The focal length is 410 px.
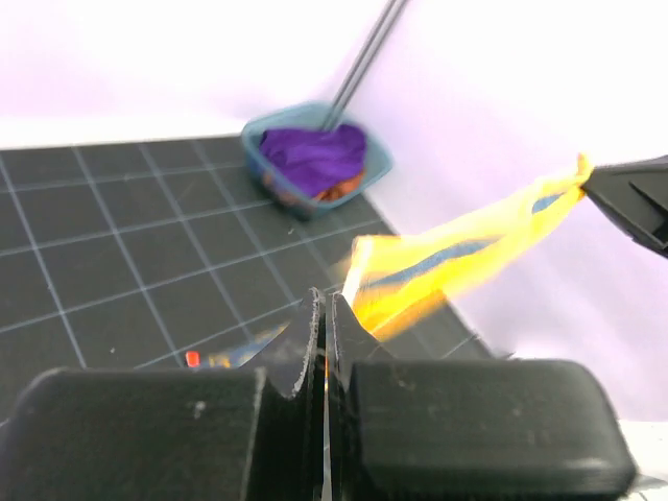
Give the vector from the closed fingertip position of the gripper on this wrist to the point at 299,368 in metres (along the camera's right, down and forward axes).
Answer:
(-0.004, 0.004, -0.071)

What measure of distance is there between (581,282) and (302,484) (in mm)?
838

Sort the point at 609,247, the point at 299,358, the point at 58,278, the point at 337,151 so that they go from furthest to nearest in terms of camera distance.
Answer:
the point at 337,151 → the point at 609,247 → the point at 58,278 → the point at 299,358

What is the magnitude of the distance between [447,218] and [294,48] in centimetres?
48.8

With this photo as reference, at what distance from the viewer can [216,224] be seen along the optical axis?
72.7 centimetres

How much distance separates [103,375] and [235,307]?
631 mm

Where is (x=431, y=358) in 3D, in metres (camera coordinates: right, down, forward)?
(0.184, 0.201, 0.778)

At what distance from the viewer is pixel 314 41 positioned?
85.0cm

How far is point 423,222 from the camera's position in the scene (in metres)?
0.973

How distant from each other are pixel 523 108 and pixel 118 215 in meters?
0.736

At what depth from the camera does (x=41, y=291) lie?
0.526 metres

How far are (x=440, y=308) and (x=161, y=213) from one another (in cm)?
58.2

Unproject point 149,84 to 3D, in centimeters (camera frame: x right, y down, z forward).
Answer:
(-32.3, -29.4, 70.8)

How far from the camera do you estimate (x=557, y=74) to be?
0.708m

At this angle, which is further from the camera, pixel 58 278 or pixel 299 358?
pixel 58 278

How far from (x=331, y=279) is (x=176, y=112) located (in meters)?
0.440

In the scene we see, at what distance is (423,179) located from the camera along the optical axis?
3.107 feet

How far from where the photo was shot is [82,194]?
63.7 cm

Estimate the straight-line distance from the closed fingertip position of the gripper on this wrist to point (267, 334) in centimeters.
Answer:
51.7

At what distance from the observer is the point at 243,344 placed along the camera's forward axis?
24.18 inches

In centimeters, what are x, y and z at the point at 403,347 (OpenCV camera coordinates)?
(12.7, 17.5, 76.0)

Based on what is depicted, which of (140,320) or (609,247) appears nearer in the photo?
(140,320)

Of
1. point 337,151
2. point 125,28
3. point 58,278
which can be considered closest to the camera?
point 58,278

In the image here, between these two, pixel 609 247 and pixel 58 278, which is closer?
pixel 58 278

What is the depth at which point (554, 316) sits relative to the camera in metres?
0.816

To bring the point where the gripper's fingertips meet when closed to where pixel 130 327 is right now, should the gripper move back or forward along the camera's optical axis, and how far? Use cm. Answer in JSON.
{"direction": "forward", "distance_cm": 40.3}

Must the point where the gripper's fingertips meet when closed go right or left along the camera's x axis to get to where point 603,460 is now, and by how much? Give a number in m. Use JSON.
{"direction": "right", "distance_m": 0.023}
